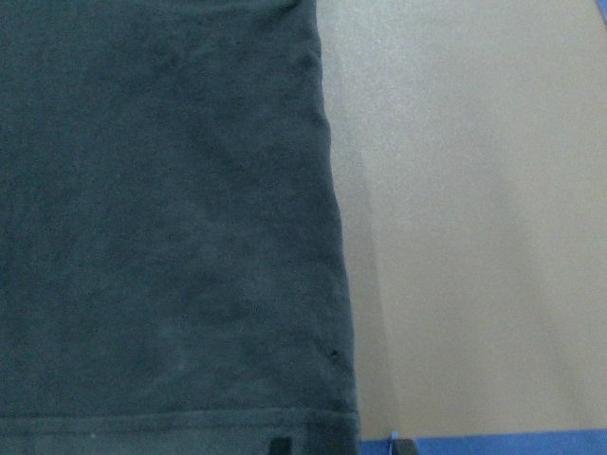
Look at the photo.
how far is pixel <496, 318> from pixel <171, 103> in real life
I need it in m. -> 0.168 metres
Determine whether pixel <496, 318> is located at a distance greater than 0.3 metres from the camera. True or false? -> false
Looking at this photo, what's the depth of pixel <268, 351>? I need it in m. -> 0.166 metres
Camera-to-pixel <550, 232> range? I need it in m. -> 0.186 metres
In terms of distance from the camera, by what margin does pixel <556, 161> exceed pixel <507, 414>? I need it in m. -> 0.031 metres
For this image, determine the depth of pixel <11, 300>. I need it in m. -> 0.174 metres
